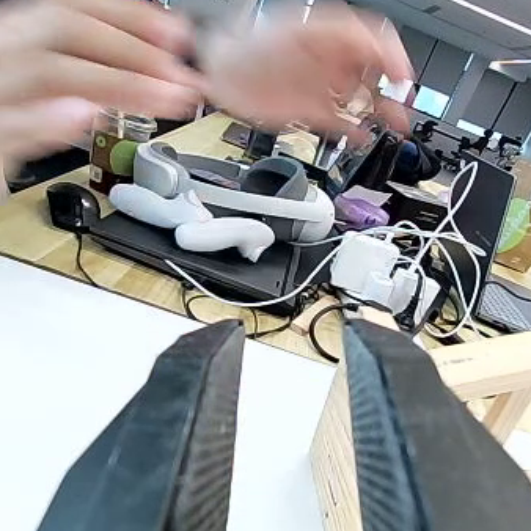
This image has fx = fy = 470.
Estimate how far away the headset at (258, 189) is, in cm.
68.7
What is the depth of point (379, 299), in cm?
64.4
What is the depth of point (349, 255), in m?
0.660
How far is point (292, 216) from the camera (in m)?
0.699
